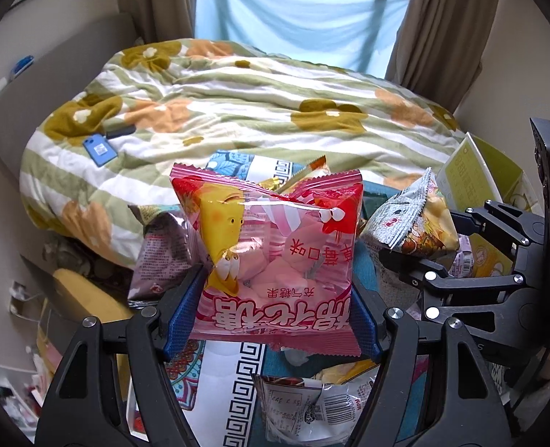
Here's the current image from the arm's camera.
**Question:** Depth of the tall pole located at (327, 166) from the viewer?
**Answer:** This image doesn't seem to have a tall pole in it.

**Question:** If I drew a straight line from point (320, 324) to point (328, 273), how long would it be?
**Answer:** Straight line: 2.8 cm.

**Question:** Distance of the pink marshmallow bag located at (270, 257) from the lens?
**Answer:** Maybe 8.6 cm.

